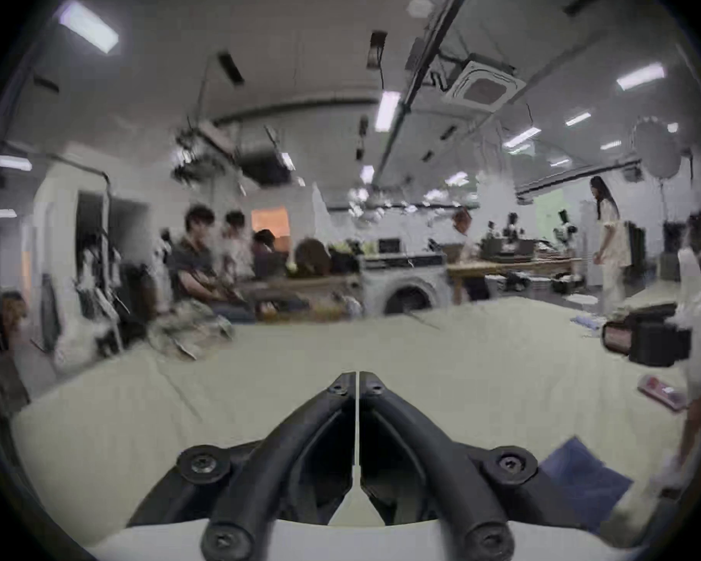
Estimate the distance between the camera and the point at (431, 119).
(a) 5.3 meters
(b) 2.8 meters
(a)
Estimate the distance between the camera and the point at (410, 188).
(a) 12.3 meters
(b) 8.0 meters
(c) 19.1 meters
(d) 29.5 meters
(b)
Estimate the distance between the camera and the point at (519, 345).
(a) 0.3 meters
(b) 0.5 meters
(b)
